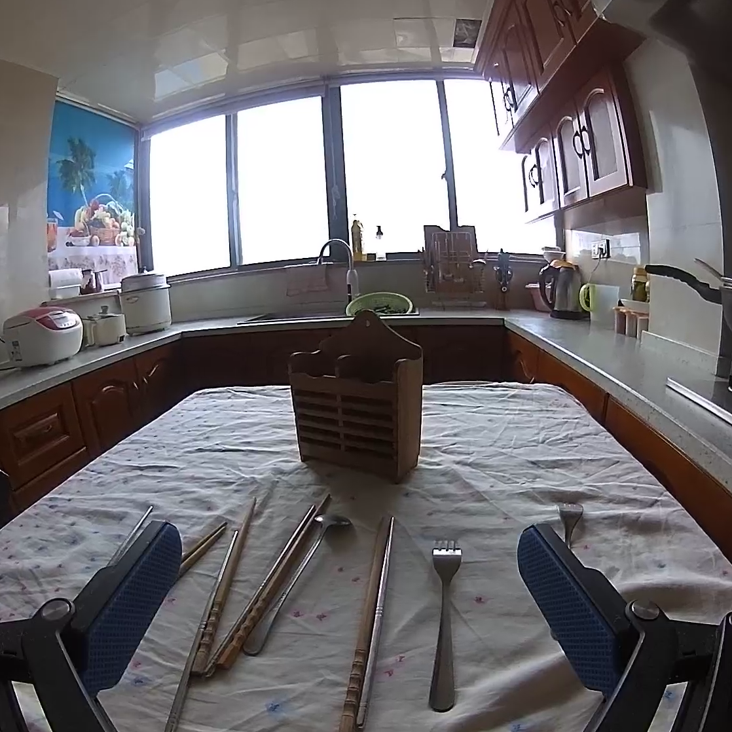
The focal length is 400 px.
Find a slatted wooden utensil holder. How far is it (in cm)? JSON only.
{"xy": [359, 387], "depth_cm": 44.2}
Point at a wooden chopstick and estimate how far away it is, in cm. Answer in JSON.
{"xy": [242, 531], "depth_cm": 36.4}
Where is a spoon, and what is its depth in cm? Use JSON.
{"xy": [330, 520], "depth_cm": 37.9}
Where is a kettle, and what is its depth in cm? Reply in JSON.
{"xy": [559, 281], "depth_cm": 147.1}
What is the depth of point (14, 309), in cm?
125.9
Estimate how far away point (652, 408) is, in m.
0.47
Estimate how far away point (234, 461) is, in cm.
52.3
